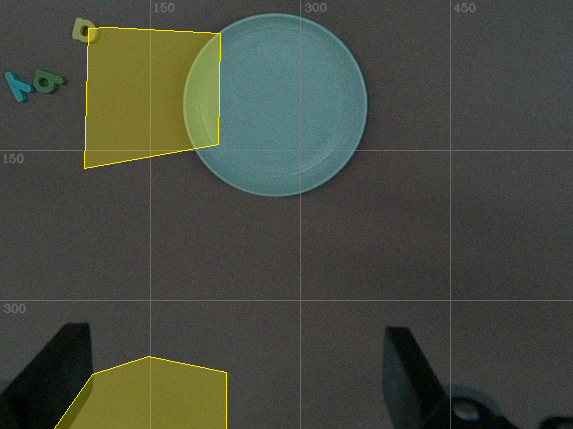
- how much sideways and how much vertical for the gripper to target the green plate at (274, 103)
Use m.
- 0.015 m right; 0.072 m up
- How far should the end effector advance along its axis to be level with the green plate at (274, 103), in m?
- 0.405 m
